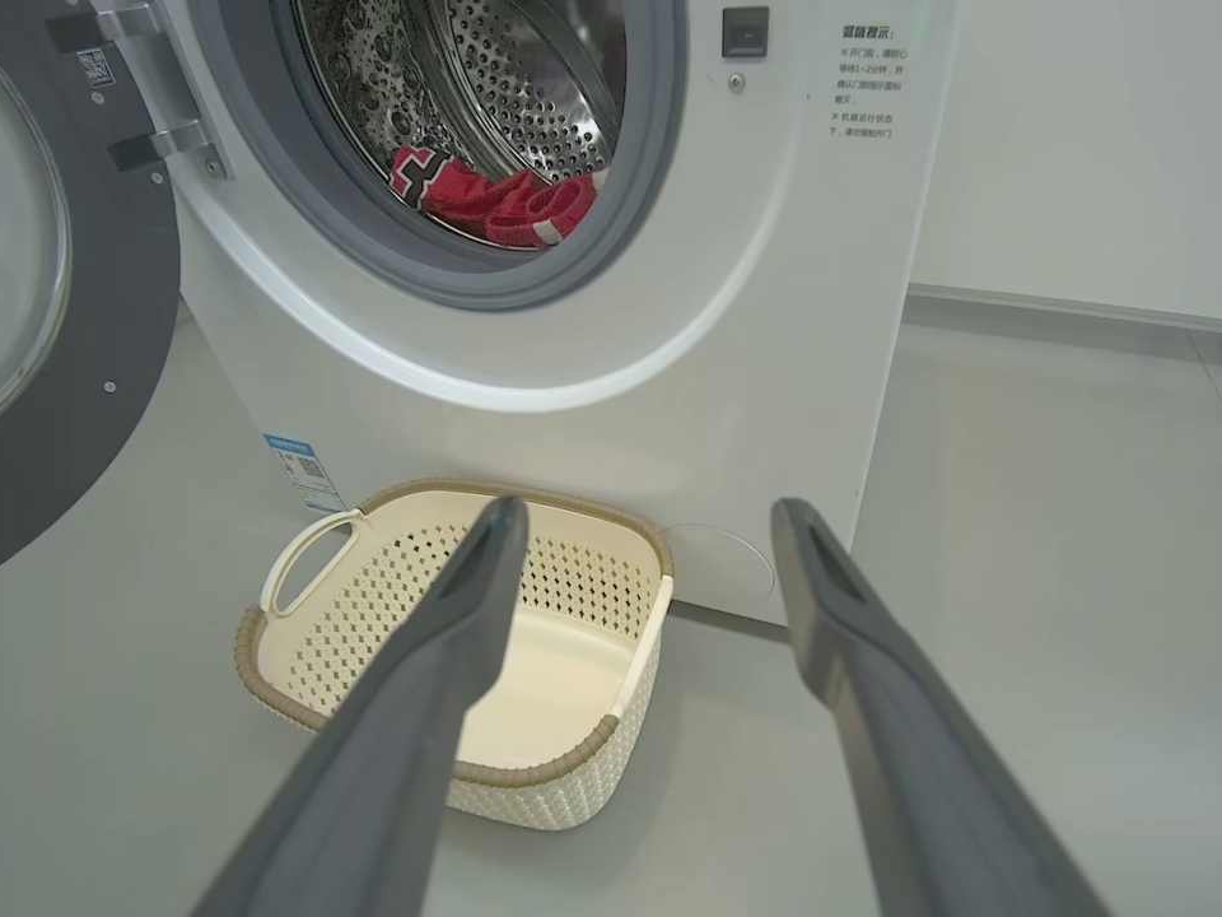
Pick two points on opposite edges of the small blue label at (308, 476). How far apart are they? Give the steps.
Actual size ≈ 8.7 cm
Edge pixels: (285, 438), (330, 513)
Size in the image = √((330 − 285)² + (513 − 438)²) = 87 px
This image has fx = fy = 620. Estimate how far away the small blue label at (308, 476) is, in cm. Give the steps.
Distance = focal length × actual size ÷ size in the image = 620 × 8.7 ÷ 87 = 62.0 cm
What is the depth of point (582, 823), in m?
0.451
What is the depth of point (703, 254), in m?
0.358
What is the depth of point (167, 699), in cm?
55.1
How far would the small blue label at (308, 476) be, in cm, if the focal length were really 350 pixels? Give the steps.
Distance = focal length × actual size ÷ size in the image = 350 × 8.7 ÷ 87 = 35.0 cm
